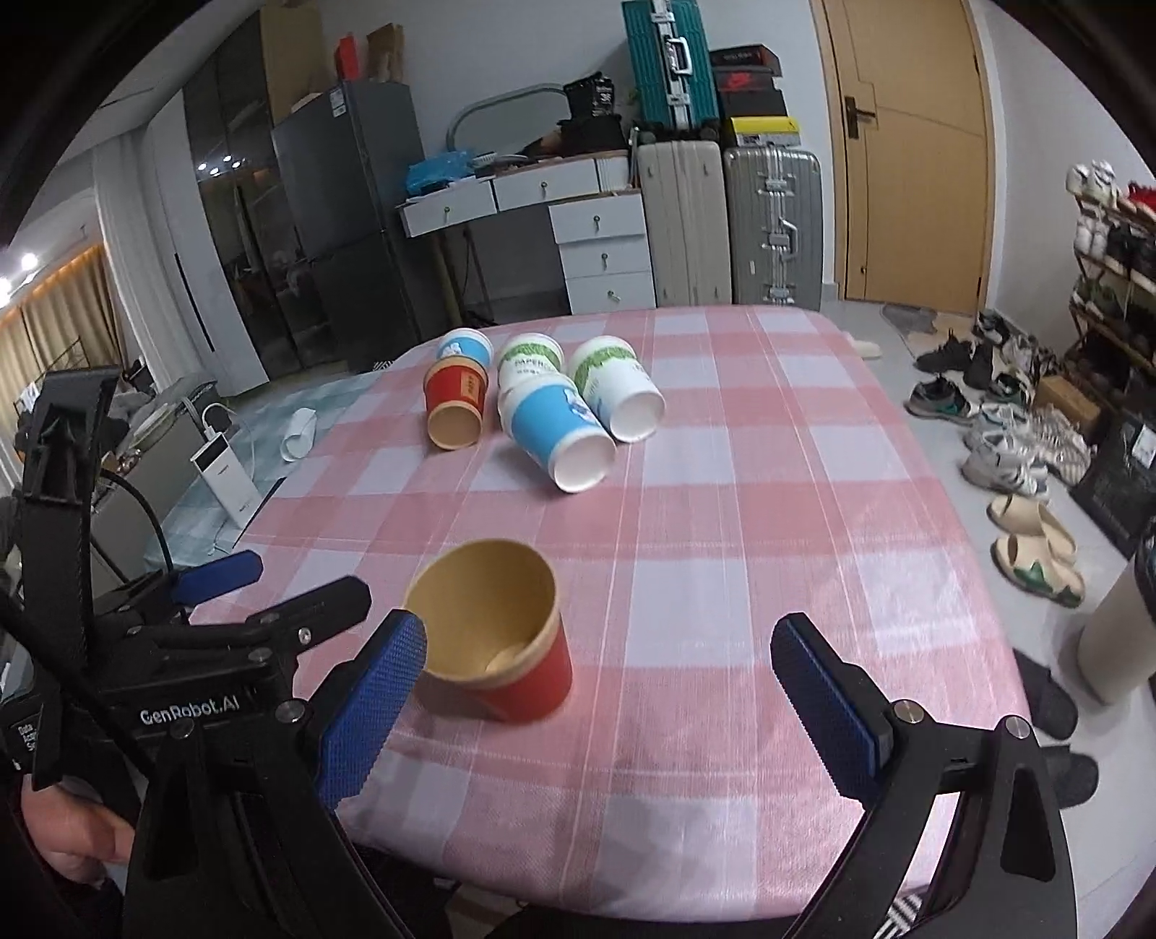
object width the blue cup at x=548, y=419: 5.6cm
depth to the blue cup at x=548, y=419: 32.8cm
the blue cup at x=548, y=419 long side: 10.3cm
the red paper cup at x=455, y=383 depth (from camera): 41.1cm
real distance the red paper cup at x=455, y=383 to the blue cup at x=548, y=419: 14.3cm
